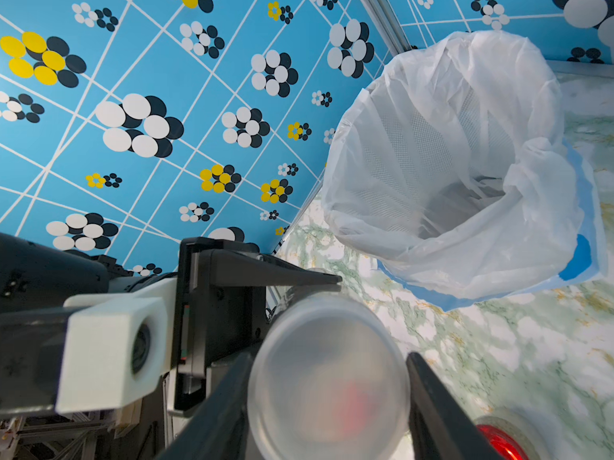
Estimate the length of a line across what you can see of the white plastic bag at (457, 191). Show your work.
Real span ~ 25.9 cm
Endpoints: (427, 47), (481, 301)
Apparent span = sqrt((481 - 427)**2 + (301 - 47)**2) = 260 px
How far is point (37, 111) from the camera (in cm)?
47.4
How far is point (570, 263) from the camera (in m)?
0.196
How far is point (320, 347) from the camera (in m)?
0.087
